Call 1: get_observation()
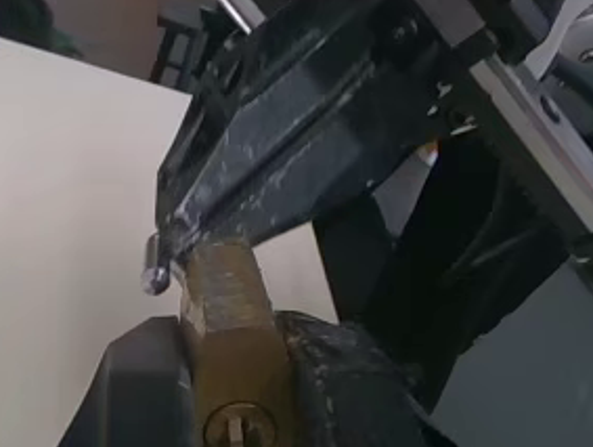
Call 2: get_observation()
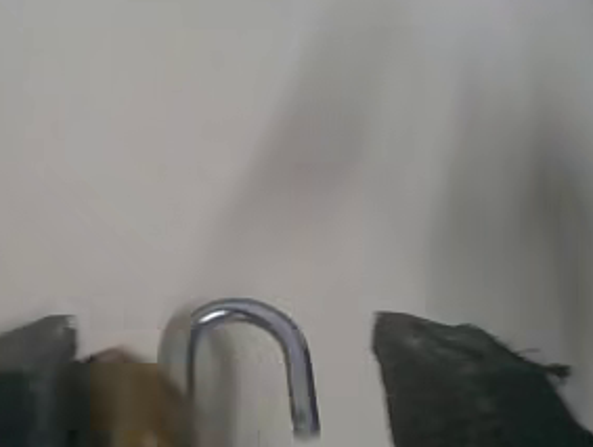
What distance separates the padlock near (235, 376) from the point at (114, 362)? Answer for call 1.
13 millimetres.

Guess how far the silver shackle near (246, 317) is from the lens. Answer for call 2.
127 millimetres.

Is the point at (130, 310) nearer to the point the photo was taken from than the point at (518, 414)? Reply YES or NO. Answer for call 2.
NO.

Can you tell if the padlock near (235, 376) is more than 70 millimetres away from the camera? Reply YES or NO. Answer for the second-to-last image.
YES.

